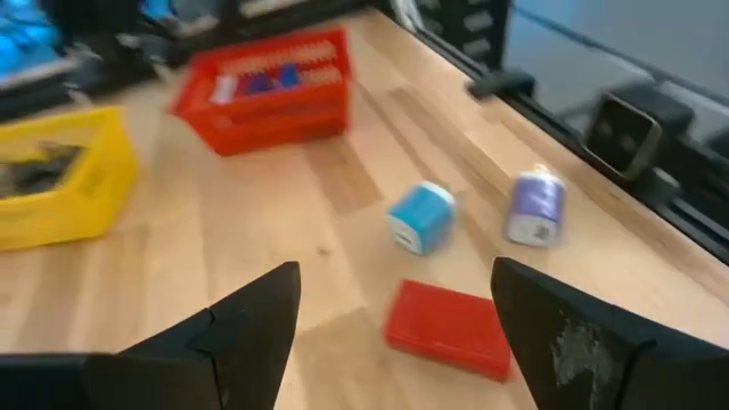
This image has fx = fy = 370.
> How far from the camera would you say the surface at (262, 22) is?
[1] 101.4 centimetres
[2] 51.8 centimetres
[2] 51.8 centimetres
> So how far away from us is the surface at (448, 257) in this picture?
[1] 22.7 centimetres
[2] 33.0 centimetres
[1] 22.7 centimetres
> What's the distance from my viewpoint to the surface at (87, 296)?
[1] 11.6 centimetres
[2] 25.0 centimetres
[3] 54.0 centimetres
[2] 25.0 centimetres
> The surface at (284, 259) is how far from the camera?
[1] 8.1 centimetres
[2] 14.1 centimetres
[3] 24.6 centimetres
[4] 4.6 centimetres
[3] 24.6 centimetres
